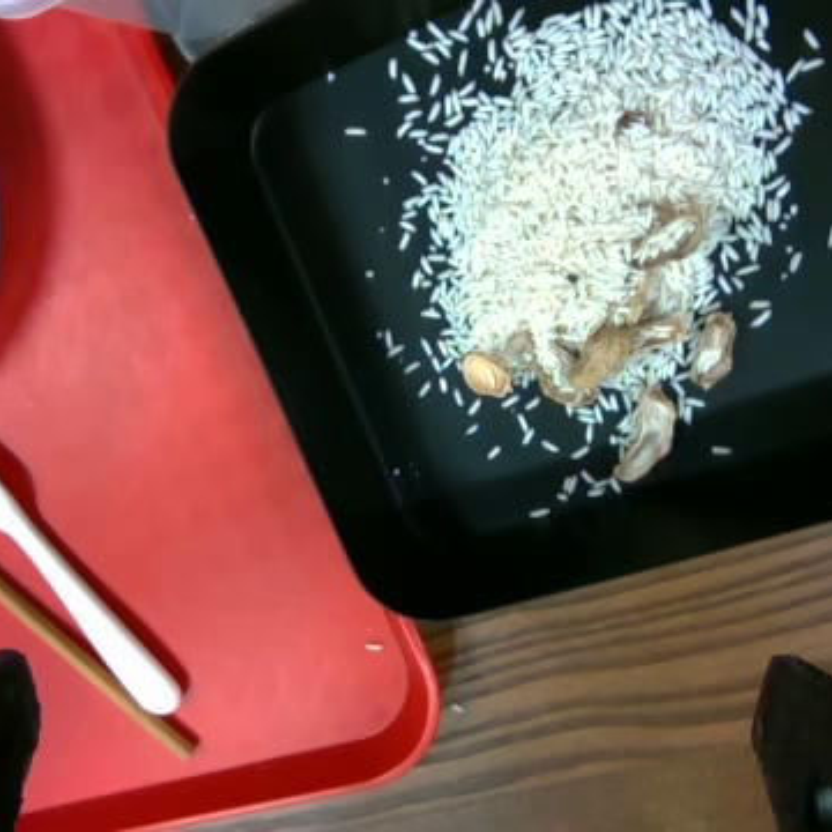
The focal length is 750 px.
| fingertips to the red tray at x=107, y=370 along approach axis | 20 centimetres |
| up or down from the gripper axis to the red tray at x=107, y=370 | Down |
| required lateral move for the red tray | Left |
